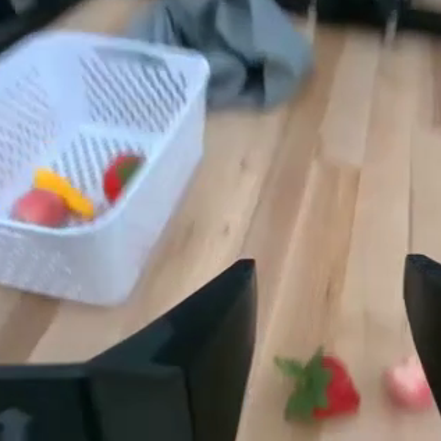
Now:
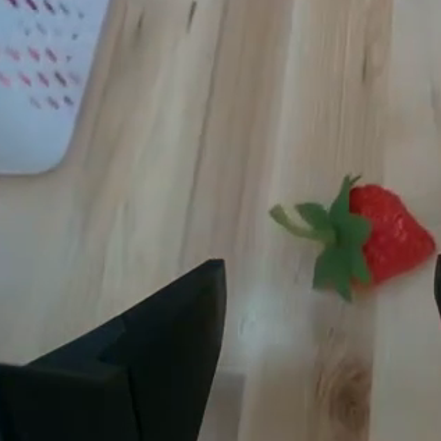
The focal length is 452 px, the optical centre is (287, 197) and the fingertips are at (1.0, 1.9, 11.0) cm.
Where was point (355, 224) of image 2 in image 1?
[322, 374]
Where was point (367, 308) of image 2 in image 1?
[317, 434]
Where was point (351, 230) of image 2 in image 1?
[320, 377]
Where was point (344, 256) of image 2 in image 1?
[311, 394]
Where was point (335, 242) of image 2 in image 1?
[306, 386]
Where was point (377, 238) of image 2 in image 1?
[333, 385]
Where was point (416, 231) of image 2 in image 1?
[353, 388]
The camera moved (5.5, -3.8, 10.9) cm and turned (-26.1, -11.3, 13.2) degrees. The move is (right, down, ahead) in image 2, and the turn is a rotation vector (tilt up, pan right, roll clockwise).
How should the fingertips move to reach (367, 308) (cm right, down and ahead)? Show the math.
Match in image 1: (317, 434)
Lens distortion: small
With the camera's turn undone = (317, 434) rotated by (26.1, 11.3, -13.2) degrees = (428, 193)
Disparity in y = 193 - 308 = -115 px
Pixels from centre = 193 - 197 = -4 px
Depth = (focal length * move down - pixels from centre * move ahead) / disparity = (452 * (-3.8) - (-4) * 10.9) / (-115) = (-1717.6 - (-43.6)) / (-115) = -1674 / (-115) = 14.6 cm
Right of the camera = (x - centre x) * depth / focal length = (367 - 287) * 14.6 / 452 = 2.6 cm
Down from the camera = (y - centre y) * depth / focal length = (308 - 197) * 14.6 / 452 = 3.6 cm
Offset = (right, down, depth) - fingertips = (2.6, 3.6, 14.6) - (1.0, 1.9, 11.0) = (1.6, 1.7, 3.6) cm
Would closing now pinch that exact spot? no
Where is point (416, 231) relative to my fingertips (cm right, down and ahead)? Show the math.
Match in image 1: (353, 388)
Lens distortion: small
With the camera's turn undone = (353, 388) rotated by (26.1, 11.3, -13.2) degrees = (459, 147)
Disparity in y = 147 - 231 = -84 px
Pixels from centre = 147 - 197 = -50 px
Depth = (focal length * move down - pixels from centre * move ahead) / disparity = (452 * (-3.8) - (-50) * 10.9) / (-84) = (-1717.6 - (-545)) / (-84) = -1172.6 / (-84) = 14.0 cm
Right of the camera = (x - centre x) * depth / focal length = (416 - 287) * 14.0 / 452 = 4.0 cm
Down from the camera = (y - centre y) * depth / focal length = (231 - 197) * 14.0 / 452 = 1.1 cm
Offset = (right, down, depth) - fingertips = (4.0, 1.1, 14.0) - (1.0, 1.9, 11.0) = (3.0, -0.8, 3.0) cm
Would closing now pinch that exact spot? no
